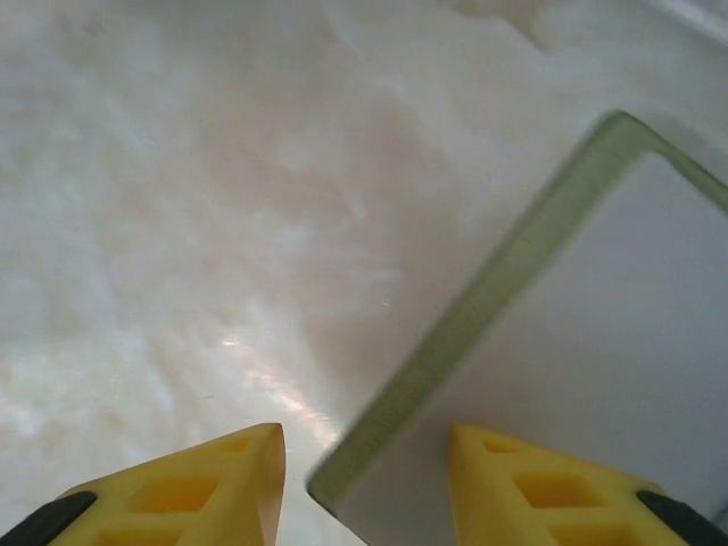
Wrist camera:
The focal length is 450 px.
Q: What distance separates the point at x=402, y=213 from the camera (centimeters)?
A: 13.0 centimeters.
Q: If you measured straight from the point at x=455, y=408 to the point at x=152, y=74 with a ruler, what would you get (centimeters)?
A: 15.7 centimeters.
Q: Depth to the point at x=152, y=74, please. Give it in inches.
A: 6.4 inches.
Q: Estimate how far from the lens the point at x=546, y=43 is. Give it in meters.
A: 0.121 meters.
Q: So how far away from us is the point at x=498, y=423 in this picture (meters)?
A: 0.088 meters.
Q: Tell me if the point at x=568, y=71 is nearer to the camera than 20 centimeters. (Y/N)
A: Y.
